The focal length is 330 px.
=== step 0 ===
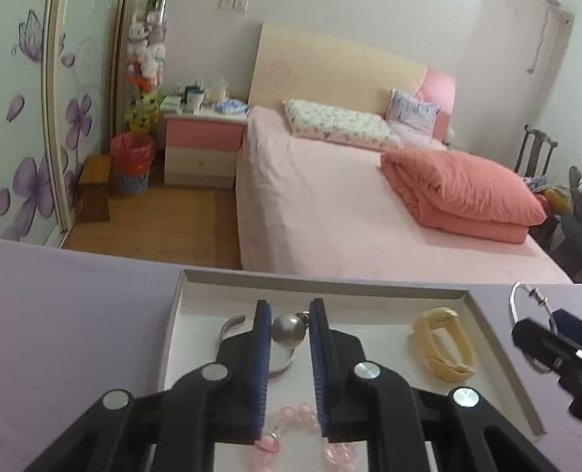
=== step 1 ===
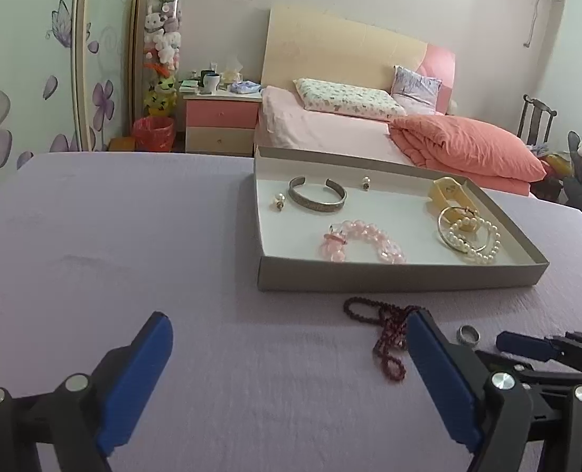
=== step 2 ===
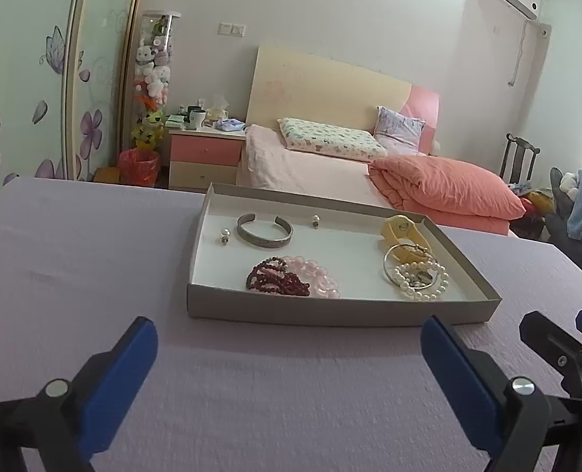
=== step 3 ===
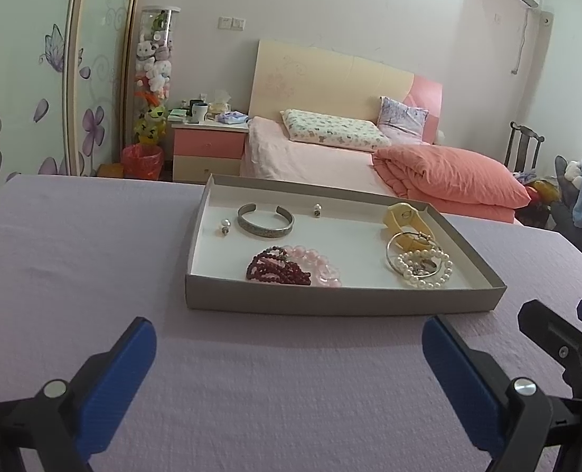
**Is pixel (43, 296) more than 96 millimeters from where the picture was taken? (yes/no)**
yes

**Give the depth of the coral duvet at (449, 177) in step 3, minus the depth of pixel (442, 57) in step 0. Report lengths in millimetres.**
-722 millimeters

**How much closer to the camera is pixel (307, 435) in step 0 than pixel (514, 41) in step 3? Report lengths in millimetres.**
1888 millimeters

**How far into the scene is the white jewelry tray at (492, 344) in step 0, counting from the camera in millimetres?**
292 millimeters

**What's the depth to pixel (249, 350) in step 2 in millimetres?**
237 millimeters

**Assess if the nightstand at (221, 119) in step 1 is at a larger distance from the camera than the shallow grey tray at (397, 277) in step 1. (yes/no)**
yes

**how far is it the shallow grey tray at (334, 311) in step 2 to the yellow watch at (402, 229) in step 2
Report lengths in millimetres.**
219 millimeters

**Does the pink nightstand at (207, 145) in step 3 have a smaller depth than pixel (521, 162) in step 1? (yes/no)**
no

